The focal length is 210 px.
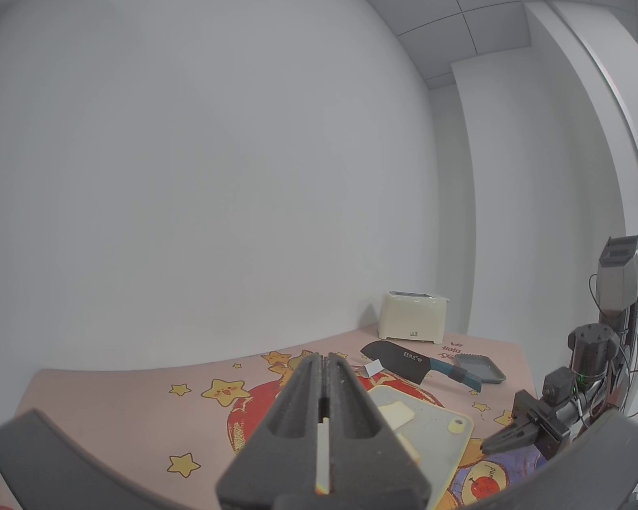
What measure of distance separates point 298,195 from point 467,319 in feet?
5.133

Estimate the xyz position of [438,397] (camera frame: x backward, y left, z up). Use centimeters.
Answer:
(-33.2, -23.8, -28.5)

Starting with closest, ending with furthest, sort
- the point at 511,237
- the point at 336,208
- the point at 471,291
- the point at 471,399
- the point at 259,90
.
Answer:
1. the point at 471,399
2. the point at 259,90
3. the point at 336,208
4. the point at 511,237
5. the point at 471,291

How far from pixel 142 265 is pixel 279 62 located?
2.156 feet

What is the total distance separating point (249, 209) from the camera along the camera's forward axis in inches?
18.51

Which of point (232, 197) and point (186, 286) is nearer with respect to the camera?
point (186, 286)

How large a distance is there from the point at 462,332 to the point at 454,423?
1.467 m

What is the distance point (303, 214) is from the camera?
1.916ft

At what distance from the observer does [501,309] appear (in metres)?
1.126

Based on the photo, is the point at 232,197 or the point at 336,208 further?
the point at 336,208

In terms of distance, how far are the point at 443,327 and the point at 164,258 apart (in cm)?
83.2

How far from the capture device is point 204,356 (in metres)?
0.396

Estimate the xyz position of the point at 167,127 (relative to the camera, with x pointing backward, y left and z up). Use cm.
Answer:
(-32.6, 30.9, 25.9)

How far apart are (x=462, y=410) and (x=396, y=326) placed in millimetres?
402

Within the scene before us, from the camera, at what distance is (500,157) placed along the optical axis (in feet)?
3.743

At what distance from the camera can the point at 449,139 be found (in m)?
1.534

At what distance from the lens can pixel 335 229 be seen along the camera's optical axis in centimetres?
68.1

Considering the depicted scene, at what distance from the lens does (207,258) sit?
1.337 ft

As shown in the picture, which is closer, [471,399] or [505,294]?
[471,399]

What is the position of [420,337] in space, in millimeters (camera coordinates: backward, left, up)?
(-657, -352, -289)

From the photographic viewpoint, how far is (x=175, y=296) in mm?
361

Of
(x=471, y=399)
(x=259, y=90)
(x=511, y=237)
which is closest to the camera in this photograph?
(x=471, y=399)

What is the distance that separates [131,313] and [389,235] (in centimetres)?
95.0
